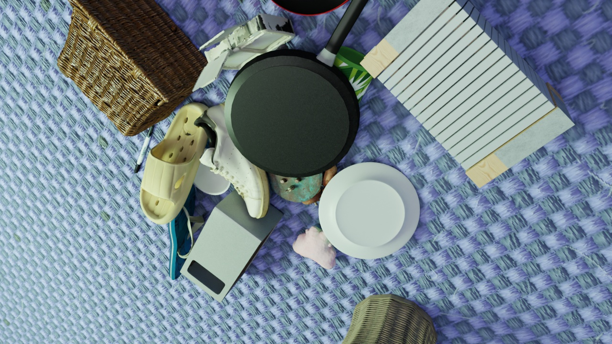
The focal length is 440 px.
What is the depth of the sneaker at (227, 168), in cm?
85.6
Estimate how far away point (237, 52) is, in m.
0.70
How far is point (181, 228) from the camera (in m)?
0.98
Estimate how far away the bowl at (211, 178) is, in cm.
94.6
